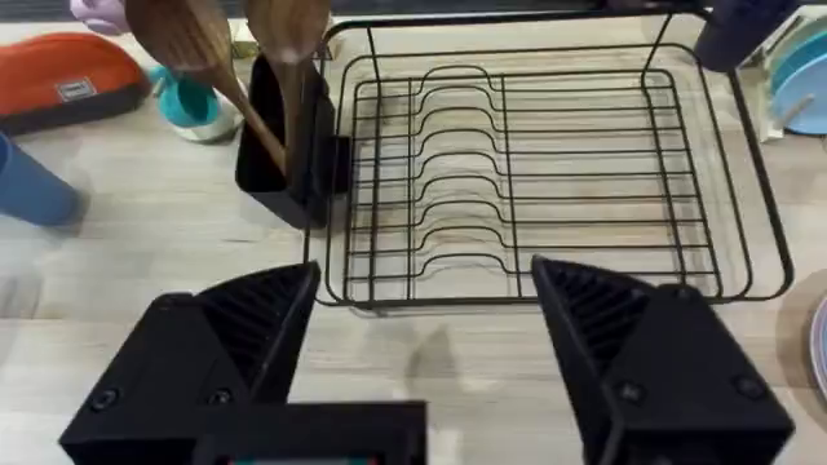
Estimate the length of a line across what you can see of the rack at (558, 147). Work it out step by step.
Physical size: about 40.1 cm
Edge pixels: (349, 164), (760, 154)
Size in pixels = sqrt((760 - 349)^2 + (164 - 154)^2) = 411 px
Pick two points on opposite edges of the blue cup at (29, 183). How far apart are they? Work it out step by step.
Physical size: about 5.8 cm
Edge pixels: (6, 214), (43, 167)
Size in pixels = sqrt((43 - 6)^2 + (214 - 167)^2) = 60 px
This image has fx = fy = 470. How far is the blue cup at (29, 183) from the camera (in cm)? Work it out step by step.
Distance from the camera = focal length * physical size / size in pixels = 470 * 5.8 / 60 = 45.4 cm
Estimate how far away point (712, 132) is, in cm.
52.3
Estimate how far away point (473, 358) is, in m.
0.454
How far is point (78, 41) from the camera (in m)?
0.515
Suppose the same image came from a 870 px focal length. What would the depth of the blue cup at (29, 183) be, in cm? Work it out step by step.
Distance from the camera = focal length * physical size / size in pixels = 870 * 5.8 / 60 = 84.1 cm
